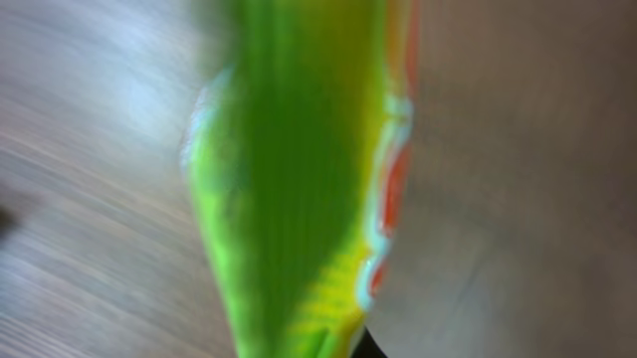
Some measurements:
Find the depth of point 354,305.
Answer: 9.9 inches.
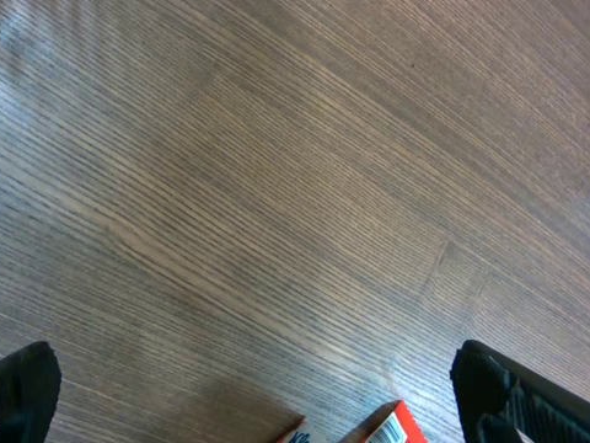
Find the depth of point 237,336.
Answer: 7.5 inches.
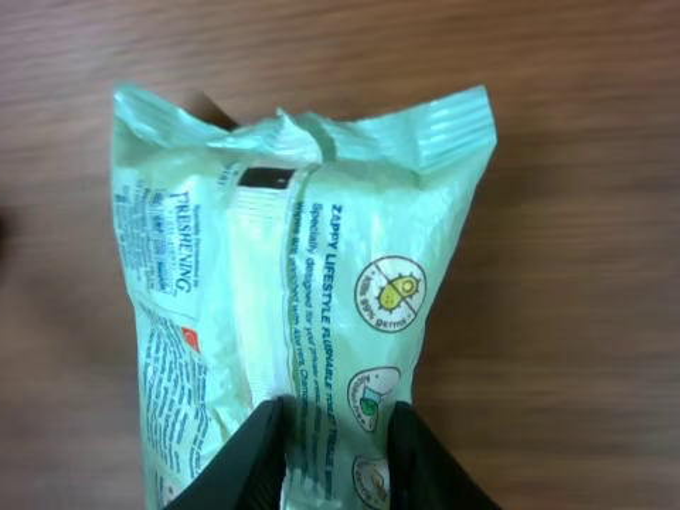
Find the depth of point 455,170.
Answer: 3.3 inches.
